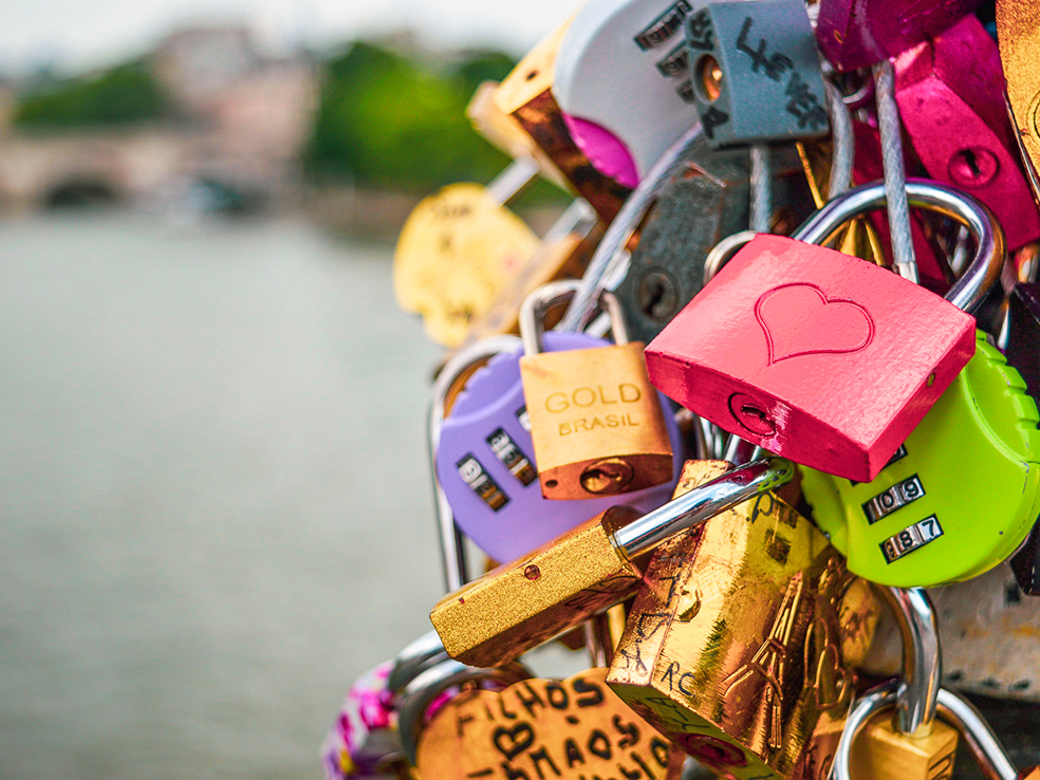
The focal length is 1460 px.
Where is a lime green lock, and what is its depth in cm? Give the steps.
Pixel: (944, 486)
Opposite edges: (850, 570), (1033, 405)
Apparent size = sqrt((1033 - 850)^2 + (570 - 405)^2) = 246 px
Real size: about 3.6 cm
Distance from the camera = focal length * real size / apparent size = 1460 * 3.6 / 246 = 21.4 cm
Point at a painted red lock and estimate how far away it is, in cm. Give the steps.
Pixel: (825, 338)
Opposite edges: (671, 397), (998, 273)
Apparent size = sqrt((998 - 671)^2 + (397 - 273)^2) = 350 px
Real size: about 4.9 cm
Distance from the camera = focal length * real size / apparent size = 1460 * 4.9 / 350 = 20.4 cm
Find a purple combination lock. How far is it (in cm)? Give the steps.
Pixel: (508, 462)
Opposite edges: (458, 395), (575, 525)
Apparent size = sqrt((575 - 458)^2 + (525 - 395)^2) = 175 px
Real size: about 3.0 cm
Distance from the camera = focal length * real size / apparent size = 1460 * 3.0 / 175 = 25.0 cm
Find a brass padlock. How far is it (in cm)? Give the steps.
Pixel: (591, 410)
Opposite edges: (543, 285), (624, 490)
Apparent size = sqrt((624 - 543)^2 + (490 - 285)^2) = 220 px
Real size: about 3.6 cm
Distance from the camera = focal length * real size / apparent size = 1460 * 3.6 / 220 = 23.9 cm
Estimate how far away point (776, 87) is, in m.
0.234
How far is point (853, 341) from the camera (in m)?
0.204
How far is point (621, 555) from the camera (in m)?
0.212
